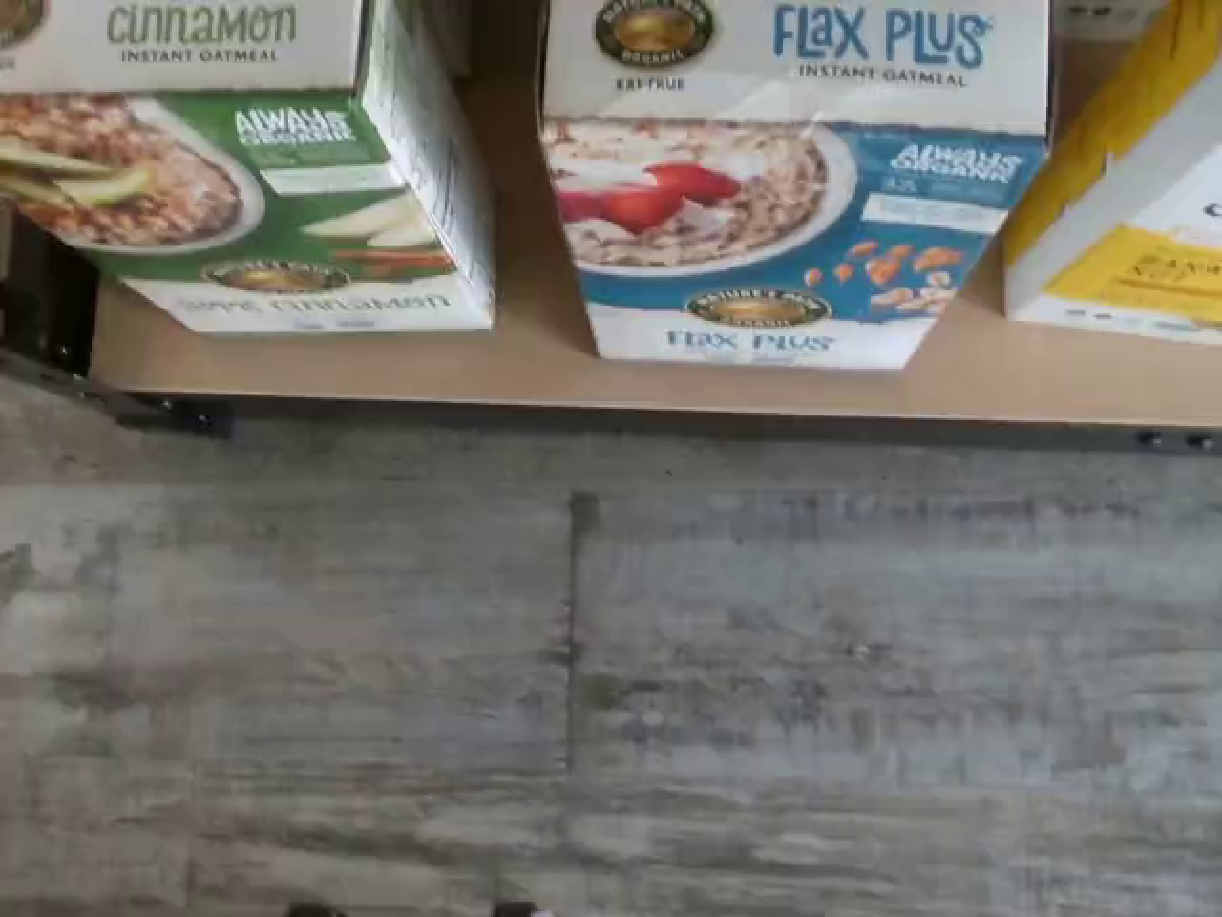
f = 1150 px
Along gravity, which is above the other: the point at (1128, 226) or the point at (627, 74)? the point at (627, 74)
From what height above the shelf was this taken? approximately 47.7 cm
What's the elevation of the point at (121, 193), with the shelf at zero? approximately 15.7 cm
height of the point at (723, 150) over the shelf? approximately 19.4 cm
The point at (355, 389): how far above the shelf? approximately 0.0 cm
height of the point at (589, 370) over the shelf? approximately 0.0 cm
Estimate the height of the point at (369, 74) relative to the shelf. approximately 20.0 cm
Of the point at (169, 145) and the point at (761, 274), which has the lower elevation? the point at (761, 274)
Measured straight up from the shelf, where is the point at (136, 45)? approximately 20.4 cm
